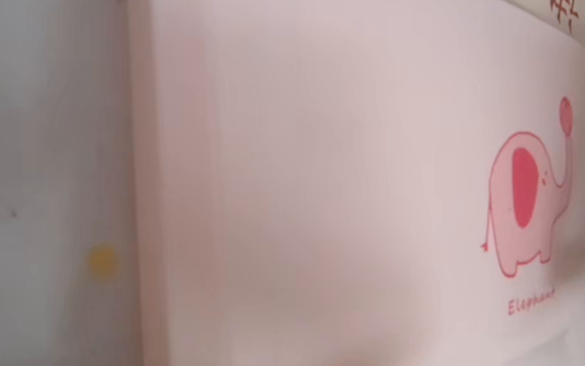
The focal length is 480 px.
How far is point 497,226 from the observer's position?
159mm

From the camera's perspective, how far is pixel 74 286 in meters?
0.091

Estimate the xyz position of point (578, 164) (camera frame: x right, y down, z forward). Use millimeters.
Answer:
(138, -9, 217)

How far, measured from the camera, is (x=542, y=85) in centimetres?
19.3

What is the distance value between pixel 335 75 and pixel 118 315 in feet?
0.222

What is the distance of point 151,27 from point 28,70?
2.2 cm

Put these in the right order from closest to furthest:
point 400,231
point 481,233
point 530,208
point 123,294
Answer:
point 123,294 < point 400,231 < point 481,233 < point 530,208

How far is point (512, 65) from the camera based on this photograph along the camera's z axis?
17.7 centimetres

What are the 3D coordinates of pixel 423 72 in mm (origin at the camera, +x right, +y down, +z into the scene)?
(39, -30, 138)

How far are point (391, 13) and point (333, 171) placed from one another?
4.9cm

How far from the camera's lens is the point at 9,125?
0.286 feet

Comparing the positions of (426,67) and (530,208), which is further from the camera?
(530,208)

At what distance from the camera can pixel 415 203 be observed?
0.424 feet

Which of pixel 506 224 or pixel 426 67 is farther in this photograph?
pixel 506 224

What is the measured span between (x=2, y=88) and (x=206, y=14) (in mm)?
37

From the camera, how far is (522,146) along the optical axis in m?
0.175

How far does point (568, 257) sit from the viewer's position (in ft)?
0.665

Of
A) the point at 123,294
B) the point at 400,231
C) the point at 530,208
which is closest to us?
the point at 123,294

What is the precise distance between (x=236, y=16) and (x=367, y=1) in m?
0.041

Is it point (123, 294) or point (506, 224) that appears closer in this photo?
point (123, 294)

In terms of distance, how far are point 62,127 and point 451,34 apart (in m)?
0.115

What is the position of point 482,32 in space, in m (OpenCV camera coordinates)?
(0.068, -0.050, 0.167)

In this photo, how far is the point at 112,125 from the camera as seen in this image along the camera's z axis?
9.6cm
